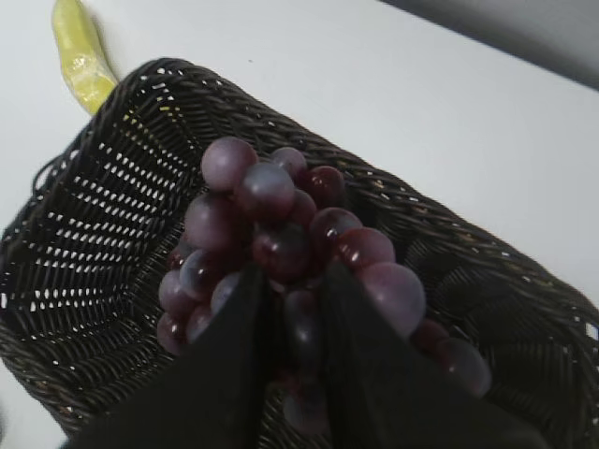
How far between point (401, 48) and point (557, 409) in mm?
257

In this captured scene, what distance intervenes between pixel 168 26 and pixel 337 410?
1.281ft

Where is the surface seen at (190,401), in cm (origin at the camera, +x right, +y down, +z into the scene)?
(-1.6, 2.7, 6.5)

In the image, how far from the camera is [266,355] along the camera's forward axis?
3.98 inches

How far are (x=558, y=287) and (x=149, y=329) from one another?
24.2 centimetres

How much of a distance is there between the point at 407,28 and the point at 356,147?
0.102 m

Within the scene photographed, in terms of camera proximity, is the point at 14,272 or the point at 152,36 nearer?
the point at 14,272

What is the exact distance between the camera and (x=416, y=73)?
0.336 meters

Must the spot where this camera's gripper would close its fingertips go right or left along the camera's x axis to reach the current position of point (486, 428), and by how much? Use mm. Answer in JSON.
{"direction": "right", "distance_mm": 24}

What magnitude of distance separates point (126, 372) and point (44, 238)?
0.090m

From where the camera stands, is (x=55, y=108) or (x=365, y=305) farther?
(x=55, y=108)

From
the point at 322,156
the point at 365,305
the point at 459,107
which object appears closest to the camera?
the point at 365,305

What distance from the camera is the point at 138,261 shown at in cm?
32.5

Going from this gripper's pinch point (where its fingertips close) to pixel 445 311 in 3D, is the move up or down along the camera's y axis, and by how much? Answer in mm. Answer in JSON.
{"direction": "down", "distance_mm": 35}

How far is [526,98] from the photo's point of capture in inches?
12.23

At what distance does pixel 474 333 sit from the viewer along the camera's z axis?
258 mm

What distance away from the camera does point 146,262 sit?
32.8cm

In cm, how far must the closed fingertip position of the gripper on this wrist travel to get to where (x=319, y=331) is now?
1.6

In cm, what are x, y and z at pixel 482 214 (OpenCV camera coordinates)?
(11.6, 0.5, 29.6)

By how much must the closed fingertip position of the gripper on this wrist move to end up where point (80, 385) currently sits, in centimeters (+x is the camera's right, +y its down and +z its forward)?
(-10.6, 6.1, 10.2)

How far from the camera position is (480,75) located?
1.063 feet

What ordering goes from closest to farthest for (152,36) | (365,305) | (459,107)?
(365,305) → (459,107) → (152,36)

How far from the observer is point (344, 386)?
0.267 feet

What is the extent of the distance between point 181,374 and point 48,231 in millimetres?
231

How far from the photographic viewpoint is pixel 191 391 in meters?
0.068

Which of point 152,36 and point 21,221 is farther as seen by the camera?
point 152,36

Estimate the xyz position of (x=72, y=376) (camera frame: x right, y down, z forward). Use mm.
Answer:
(-112, 82, 226)
